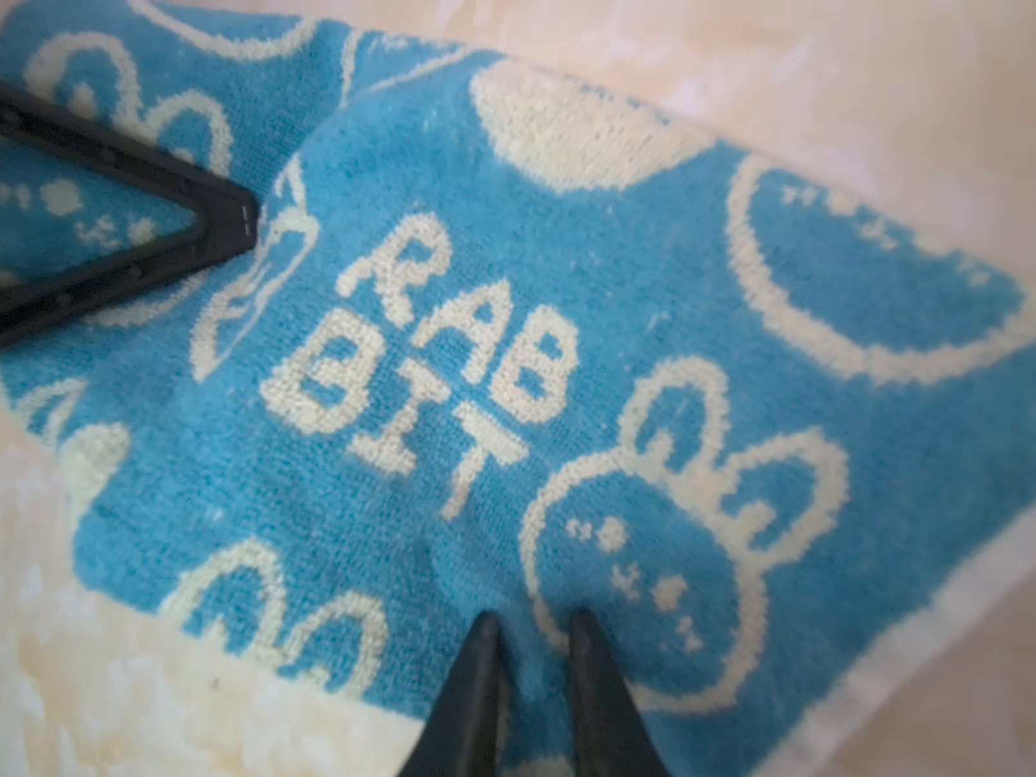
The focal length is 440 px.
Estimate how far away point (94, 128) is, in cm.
10.9
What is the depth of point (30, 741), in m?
0.135
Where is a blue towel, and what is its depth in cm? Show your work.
Position in the image: (565, 365)
Edge pixels: (385, 707), (626, 99)
Size in the image = sqrt((626 - 385)**2 + (707 - 99)**2) = 654 px
True size ~ 13.6 cm
Distance from the camera = focal length * true size / size in the image = 440 * 13.6 / 654 = 9.1 cm
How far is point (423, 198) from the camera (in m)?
0.105
